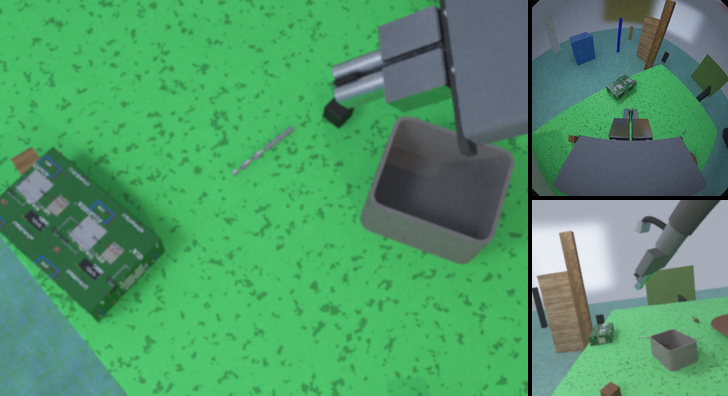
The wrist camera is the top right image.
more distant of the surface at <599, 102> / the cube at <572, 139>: the surface at <599, 102>
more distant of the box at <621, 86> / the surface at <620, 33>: the surface at <620, 33>
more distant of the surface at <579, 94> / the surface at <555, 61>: the surface at <555, 61>
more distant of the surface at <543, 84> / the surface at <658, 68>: the surface at <543, 84>
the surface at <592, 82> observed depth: 130 cm
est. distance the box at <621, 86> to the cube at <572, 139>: 31 cm
